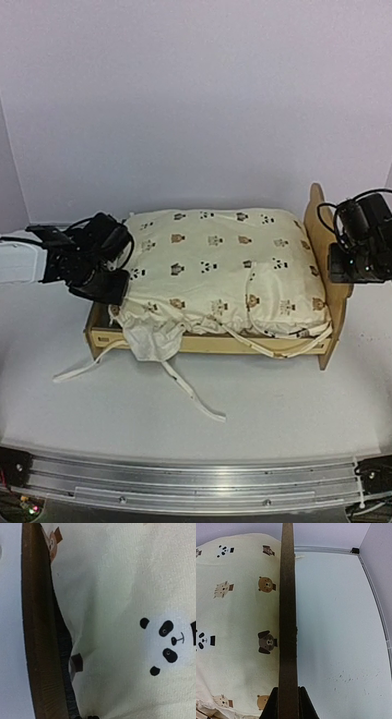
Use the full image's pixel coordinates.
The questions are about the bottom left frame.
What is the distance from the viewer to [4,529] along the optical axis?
11.39 inches

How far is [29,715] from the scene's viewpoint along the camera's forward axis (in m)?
0.211

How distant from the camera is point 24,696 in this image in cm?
21.7

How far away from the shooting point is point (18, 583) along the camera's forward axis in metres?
0.257

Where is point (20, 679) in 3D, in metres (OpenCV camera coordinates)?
(-0.102, 0.077, 0.223)

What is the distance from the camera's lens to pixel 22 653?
231 mm

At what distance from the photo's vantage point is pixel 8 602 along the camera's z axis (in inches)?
9.86

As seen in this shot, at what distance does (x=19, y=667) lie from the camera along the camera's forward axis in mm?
227

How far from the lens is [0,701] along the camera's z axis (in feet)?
0.709

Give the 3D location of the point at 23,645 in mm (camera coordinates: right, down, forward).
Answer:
(-99, 33, 233)

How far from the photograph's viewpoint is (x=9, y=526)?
11.42 inches

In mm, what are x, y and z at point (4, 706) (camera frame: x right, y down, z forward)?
(-128, 118, 214)
